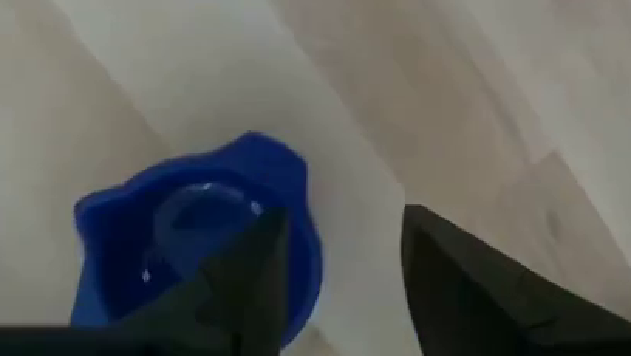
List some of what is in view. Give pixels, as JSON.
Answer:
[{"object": "blue cup", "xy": [198, 249]}]

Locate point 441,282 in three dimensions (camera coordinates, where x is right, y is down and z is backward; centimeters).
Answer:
(2.1, 1.7, -8.3)

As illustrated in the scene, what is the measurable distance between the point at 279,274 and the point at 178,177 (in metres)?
0.04

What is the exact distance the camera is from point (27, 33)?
11.7 centimetres

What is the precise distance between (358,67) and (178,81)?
1.87 inches

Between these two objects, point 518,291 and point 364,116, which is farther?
point 364,116

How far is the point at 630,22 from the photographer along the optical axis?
0.468ft

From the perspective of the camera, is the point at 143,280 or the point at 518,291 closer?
the point at 518,291

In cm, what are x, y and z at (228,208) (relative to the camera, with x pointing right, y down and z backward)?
(-2.1, 0.7, -12.0)

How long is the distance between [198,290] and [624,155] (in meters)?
0.14

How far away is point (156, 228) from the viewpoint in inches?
4.65

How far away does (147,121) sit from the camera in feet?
0.42

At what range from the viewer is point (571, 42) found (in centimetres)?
14.1

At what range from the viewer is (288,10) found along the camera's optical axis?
4.97 inches

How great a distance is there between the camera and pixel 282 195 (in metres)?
0.12

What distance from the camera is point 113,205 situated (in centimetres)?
10.9

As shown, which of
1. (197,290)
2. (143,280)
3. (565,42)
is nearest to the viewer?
(197,290)

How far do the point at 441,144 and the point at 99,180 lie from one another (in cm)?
9.4
